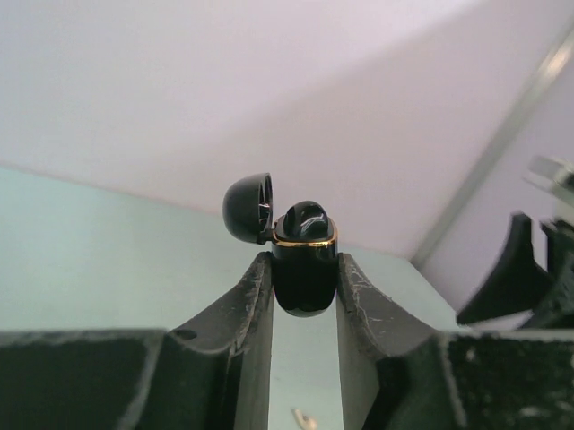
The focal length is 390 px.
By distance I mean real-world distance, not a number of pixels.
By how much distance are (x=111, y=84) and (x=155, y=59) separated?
0.076 meters

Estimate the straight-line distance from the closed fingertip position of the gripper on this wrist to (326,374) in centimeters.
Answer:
40.8

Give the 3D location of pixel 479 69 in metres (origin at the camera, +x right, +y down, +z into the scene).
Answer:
(0.411, -0.312, 0.792)

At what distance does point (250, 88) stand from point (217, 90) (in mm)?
57

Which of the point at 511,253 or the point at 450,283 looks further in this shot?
the point at 450,283

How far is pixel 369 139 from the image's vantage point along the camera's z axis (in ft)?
2.621

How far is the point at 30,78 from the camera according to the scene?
1.853ft

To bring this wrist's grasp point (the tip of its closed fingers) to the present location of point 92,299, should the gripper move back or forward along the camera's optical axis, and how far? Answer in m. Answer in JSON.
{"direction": "forward", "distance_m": 0.307}

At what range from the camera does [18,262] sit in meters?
0.460

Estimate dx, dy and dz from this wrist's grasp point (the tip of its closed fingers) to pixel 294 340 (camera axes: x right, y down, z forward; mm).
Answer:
(3, 158, 389)

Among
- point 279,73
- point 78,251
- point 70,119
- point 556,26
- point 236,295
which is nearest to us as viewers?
point 236,295

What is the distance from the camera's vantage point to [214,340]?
0.241 ft

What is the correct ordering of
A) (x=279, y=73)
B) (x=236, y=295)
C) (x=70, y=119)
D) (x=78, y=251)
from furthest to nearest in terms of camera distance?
(x=279, y=73)
(x=70, y=119)
(x=78, y=251)
(x=236, y=295)

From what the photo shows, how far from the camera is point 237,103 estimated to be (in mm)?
674

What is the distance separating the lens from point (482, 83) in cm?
81.6

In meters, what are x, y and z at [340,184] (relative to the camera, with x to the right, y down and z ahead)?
(0.118, -0.066, 0.838)

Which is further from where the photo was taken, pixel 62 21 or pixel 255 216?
pixel 62 21

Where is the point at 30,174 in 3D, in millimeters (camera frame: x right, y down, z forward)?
(-391, -63, 617)

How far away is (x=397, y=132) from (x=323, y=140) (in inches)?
6.84

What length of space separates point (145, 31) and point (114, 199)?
10.49 inches

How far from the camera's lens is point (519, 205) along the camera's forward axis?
0.839 m

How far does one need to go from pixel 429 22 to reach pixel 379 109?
18.0cm

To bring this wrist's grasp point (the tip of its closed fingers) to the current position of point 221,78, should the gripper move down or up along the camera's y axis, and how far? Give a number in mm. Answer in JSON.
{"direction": "up", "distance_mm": 243}

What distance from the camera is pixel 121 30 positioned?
22.29 inches

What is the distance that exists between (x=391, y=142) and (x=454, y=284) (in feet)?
1.335

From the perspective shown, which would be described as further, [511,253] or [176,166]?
[176,166]

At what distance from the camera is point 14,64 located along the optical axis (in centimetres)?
55.2
